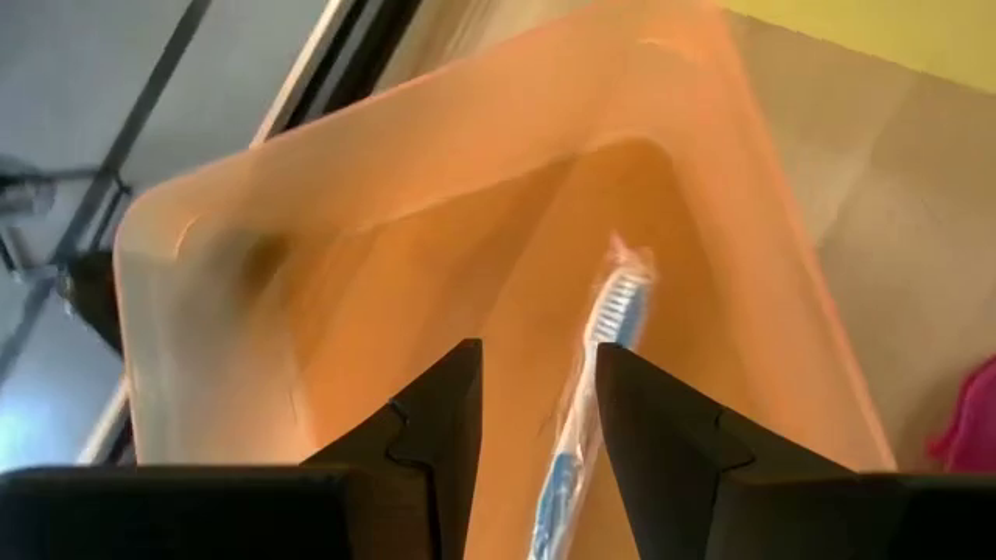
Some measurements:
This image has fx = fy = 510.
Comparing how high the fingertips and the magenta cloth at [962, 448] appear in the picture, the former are higher.
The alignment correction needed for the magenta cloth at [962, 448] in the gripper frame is 11.2 centimeters right and 3.1 centimeters down.
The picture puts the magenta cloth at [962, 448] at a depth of 13.2 centimeters.
